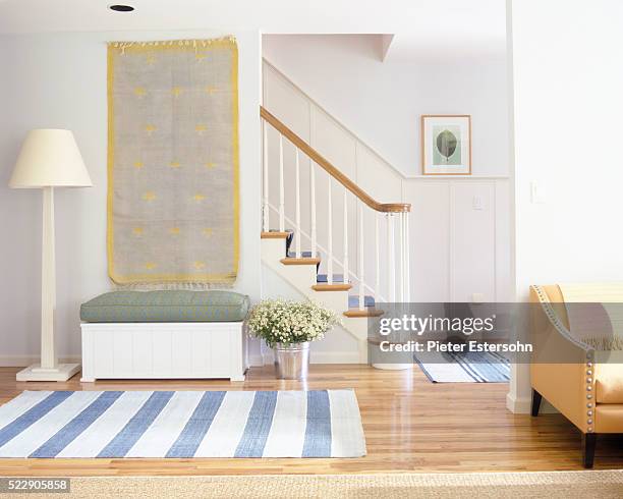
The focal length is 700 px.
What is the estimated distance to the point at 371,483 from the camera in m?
2.84

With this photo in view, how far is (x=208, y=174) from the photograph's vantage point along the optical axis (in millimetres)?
4988

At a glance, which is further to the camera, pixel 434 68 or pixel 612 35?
pixel 434 68

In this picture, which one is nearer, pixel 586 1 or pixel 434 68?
pixel 586 1

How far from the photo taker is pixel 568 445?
3291 millimetres

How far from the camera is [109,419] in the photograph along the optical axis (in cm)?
371

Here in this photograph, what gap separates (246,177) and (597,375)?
283 cm

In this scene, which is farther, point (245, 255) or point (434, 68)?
point (434, 68)

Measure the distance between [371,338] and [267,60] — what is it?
8.59 feet

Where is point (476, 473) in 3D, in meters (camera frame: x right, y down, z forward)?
(0.69, 0.94, 2.94)

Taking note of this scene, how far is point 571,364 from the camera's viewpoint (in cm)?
312

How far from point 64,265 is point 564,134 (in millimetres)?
3488

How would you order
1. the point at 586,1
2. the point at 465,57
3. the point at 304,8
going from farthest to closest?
the point at 465,57, the point at 304,8, the point at 586,1

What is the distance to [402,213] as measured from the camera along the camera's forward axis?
5.11 metres

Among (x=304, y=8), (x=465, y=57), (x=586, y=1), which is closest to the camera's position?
(x=586, y=1)

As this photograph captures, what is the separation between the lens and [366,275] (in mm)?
6207

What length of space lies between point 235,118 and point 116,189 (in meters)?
0.99

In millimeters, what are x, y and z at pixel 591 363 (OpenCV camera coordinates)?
(1192, 482, 2980)

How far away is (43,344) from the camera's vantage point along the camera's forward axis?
4.71 metres

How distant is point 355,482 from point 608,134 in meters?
2.32

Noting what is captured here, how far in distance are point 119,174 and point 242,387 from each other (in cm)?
178

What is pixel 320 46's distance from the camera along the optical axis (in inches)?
243

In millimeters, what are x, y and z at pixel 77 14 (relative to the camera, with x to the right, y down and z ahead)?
(-1537, -1544, 4613)
